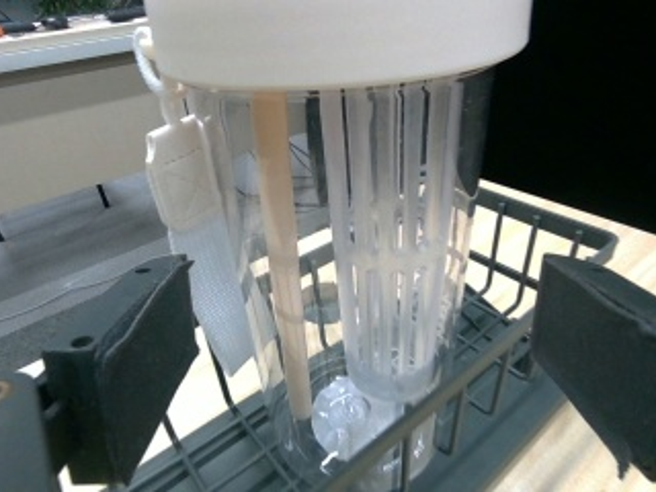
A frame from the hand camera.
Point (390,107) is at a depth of 0.083 m.
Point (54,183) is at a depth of 1.311 m.
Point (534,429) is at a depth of 0.218 m.
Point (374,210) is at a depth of 0.094 m.
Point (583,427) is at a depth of 0.235 m.
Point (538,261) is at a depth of 0.372 m.
